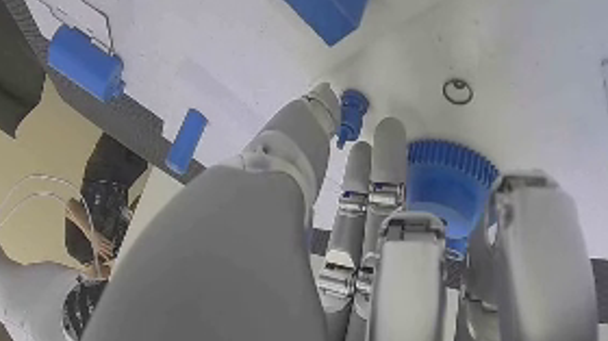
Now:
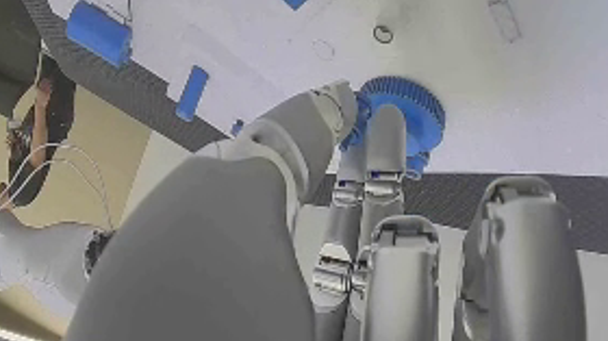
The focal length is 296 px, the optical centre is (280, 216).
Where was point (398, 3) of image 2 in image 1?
[480, 48]
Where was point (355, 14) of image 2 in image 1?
[409, 57]
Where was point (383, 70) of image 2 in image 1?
[439, 133]
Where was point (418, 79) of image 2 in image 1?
[480, 148]
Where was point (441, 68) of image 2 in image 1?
[516, 138]
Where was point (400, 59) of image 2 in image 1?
[463, 123]
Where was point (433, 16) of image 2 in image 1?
[522, 70]
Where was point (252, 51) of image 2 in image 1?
[261, 95]
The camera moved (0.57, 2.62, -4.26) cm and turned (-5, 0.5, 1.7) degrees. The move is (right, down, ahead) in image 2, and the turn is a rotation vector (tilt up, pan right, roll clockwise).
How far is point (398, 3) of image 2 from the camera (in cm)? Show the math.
Same point in image 1: (480, 48)
Lens distortion: too large to triangulate
Depth by eye ≈ 11.2 cm
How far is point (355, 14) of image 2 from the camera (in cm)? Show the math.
Same point in image 1: (409, 57)
Lens distortion: too large to triangulate
Depth by eye ≈ 12.9 cm
